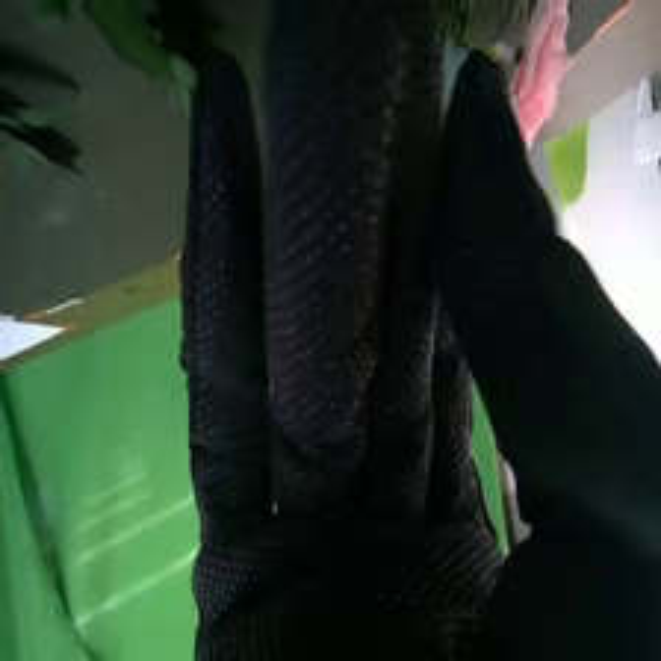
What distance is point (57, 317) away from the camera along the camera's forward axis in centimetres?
27.1

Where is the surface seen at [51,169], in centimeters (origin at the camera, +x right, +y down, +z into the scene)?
(-11.0, -3.5, 12.8)

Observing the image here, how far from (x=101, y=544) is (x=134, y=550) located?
0.341ft

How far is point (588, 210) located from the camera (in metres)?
2.400

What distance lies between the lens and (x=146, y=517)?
1.158 meters

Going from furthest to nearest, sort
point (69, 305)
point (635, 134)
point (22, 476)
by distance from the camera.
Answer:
point (635, 134), point (22, 476), point (69, 305)

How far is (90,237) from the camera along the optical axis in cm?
18.4

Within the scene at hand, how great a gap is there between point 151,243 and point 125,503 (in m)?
1.158

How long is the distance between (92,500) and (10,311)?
114.0cm

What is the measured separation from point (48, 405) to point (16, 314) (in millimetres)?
1148

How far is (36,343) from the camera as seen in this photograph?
1.026 ft

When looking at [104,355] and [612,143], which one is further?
[612,143]

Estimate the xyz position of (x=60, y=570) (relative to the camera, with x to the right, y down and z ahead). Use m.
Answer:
(-0.913, 0.456, 1.104)

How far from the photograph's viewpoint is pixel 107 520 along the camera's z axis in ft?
3.728

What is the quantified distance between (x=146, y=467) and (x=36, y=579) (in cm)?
37.5

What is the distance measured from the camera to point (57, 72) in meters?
0.101

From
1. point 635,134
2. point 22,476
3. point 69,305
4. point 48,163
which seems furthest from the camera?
point 635,134

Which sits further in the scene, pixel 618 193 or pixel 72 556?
pixel 618 193

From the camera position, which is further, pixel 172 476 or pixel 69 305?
pixel 172 476

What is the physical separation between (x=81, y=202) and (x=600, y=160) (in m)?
2.968

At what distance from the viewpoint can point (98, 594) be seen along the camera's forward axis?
1.130 m

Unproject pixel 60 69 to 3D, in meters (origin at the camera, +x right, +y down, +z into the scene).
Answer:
(-0.083, -0.044, 0.100)

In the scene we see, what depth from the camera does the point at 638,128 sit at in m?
2.010
